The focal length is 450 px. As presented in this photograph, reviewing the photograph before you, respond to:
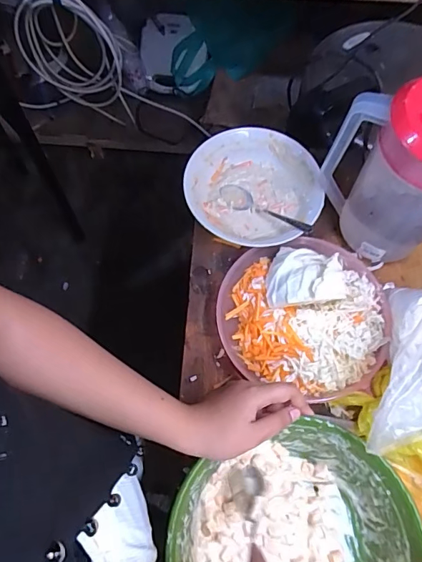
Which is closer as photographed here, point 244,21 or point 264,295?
point 264,295

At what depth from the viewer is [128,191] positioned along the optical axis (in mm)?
1505

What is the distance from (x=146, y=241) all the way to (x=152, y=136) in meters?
0.339

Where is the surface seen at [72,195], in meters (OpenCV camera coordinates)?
(-0.458, -0.283, 1.493)

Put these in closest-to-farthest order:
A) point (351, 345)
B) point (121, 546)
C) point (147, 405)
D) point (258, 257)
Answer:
point (121, 546) → point (147, 405) → point (351, 345) → point (258, 257)

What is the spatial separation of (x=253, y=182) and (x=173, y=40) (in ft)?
3.297

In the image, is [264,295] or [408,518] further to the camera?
[264,295]

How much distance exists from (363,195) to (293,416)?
30.4 cm

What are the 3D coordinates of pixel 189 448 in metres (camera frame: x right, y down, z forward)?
(-0.021, 0.162, 0.435)

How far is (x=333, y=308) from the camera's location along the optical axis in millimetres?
580

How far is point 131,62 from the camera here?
1.376m

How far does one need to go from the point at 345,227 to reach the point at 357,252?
4.1 cm

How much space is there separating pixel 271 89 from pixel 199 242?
1009mm

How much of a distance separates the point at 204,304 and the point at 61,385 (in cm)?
26.6

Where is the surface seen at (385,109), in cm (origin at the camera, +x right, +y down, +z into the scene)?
(18.1, -17.9, 47.0)

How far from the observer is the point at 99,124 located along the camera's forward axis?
4.609 ft

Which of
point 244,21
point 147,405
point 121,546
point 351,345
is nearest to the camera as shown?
point 121,546

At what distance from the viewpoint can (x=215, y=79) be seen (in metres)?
1.473

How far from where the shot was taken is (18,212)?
149.6 centimetres

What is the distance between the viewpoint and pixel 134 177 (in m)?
1.502

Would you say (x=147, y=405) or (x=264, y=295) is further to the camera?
(x=264, y=295)

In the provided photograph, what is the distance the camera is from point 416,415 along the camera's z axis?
0.407 m

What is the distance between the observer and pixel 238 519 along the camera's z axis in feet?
1.543
